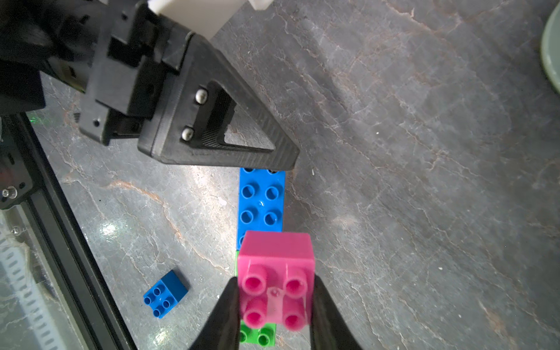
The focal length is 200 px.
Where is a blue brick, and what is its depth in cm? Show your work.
Pixel: (168, 290)
Endpoints: (155, 284), (174, 305)
Size in the image = √((174 - 155)² + (305 - 284)²) = 28 px
Physical size ≈ 3.1 cm
Depth = focal length · physical size / size in the image = 200 · 3.1 / 28 = 22.1 cm
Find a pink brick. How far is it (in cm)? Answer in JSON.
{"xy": [277, 259], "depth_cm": 7.9}
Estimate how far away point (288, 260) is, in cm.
7.9
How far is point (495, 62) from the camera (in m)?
0.176
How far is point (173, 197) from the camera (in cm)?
23.0
